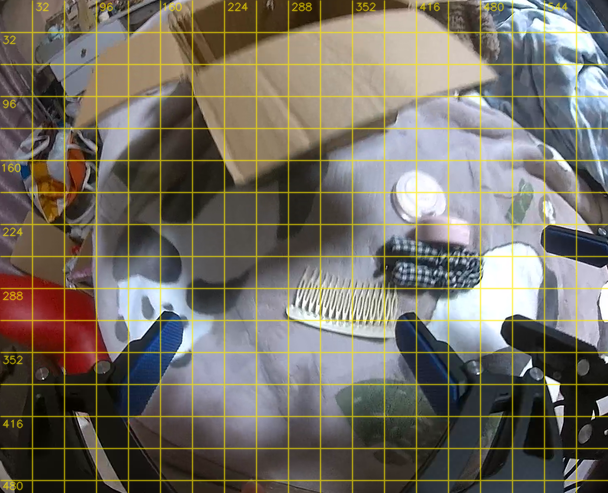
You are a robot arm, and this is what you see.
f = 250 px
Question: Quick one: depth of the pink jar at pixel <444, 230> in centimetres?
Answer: 19.9

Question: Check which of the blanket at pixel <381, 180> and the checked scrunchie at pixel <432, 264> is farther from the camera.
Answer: blanket

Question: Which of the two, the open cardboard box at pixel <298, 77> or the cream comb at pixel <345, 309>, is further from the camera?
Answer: cream comb

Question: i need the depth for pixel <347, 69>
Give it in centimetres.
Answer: 10.6

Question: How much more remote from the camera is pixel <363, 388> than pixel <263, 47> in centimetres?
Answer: 7.8

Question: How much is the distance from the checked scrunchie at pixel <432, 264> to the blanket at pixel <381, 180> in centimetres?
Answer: 9.9

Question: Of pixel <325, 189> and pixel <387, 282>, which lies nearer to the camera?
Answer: pixel <387, 282>

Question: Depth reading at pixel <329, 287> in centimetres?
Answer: 22.2

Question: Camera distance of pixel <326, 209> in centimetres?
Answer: 24.4

